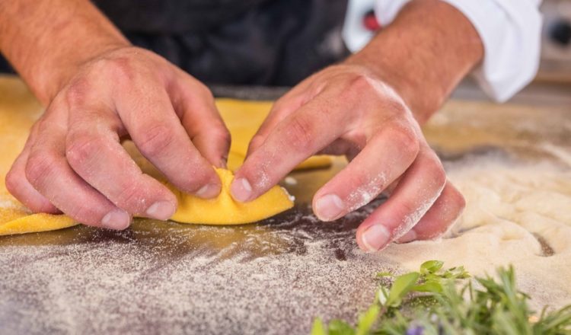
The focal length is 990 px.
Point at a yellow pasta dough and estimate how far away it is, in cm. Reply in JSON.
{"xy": [229, 205], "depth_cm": 53.8}
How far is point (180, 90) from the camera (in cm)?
57.0
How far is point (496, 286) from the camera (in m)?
0.417
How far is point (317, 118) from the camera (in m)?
0.528
